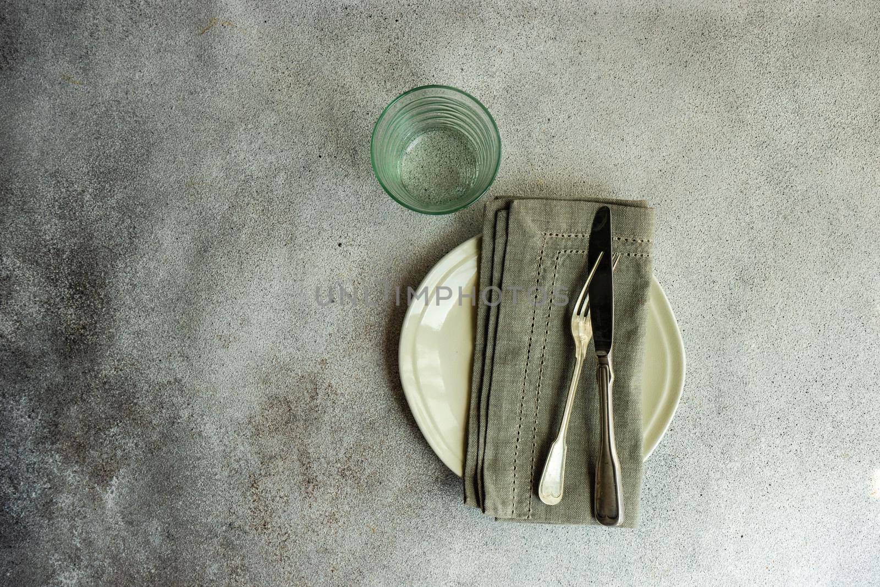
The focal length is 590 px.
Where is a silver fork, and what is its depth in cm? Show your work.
Position in the image: (559, 444)
Edges: (548, 504), (599, 254)
Size in the image = √((599 - 548)² + (504 - 254)²) = 255 px
Physical size ≈ 17.1 cm
Depth = focal length × physical size / size in the image = 590 × 17.1 / 255 = 39.6 cm
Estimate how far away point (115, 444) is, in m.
0.447
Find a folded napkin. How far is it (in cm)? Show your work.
Position in the image: (545, 356)
Edges: (538, 519), (567, 199)
Size in the image = √((567 - 538)² + (519 - 199)²) = 321 px
Physical size ≈ 21.8 cm
Depth = focal length × physical size / size in the image = 590 × 21.8 / 321 = 40.1 cm
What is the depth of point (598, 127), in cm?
44.9
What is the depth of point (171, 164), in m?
0.458
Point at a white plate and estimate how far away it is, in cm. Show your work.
Position in the image: (452, 358)
Edges: (400, 353), (682, 371)
Size in the image = √((682 - 400)² + (371 - 353)²) = 283 px
Physical size ≈ 19.6 cm
Depth = focal length × physical size / size in the image = 590 × 19.6 / 283 = 40.9 cm
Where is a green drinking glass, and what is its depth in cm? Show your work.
Position in the image: (435, 149)
Edges: (369, 144), (500, 155)
Size in the image = √((500 - 369)² + (155 - 144)²) = 131 px
Physical size ≈ 9.4 cm
Depth = focal length × physical size / size in the image = 590 × 9.4 / 131 = 42.3 cm
